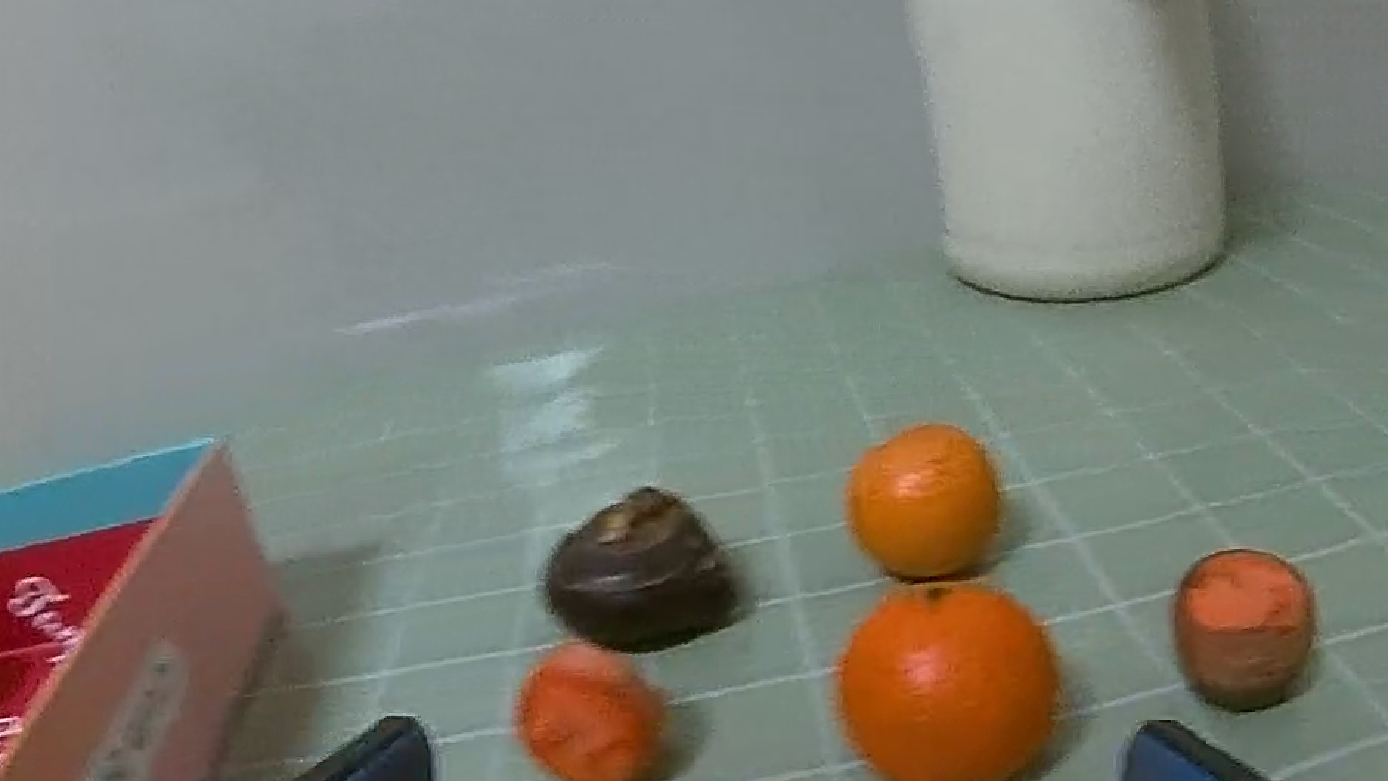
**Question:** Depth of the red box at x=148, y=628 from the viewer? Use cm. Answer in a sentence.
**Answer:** Measured from the camera, the red box at x=148, y=628 is 22.3 cm away.

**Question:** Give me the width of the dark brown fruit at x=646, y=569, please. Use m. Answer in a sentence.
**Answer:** The real-world width of the dark brown fruit at x=646, y=569 is close to 0.043 m.

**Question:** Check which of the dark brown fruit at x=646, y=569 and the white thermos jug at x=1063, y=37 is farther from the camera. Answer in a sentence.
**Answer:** Of the dark brown fruit at x=646, y=569 and the white thermos jug at x=1063, y=37, the more remote from the camera is the white thermos jug.

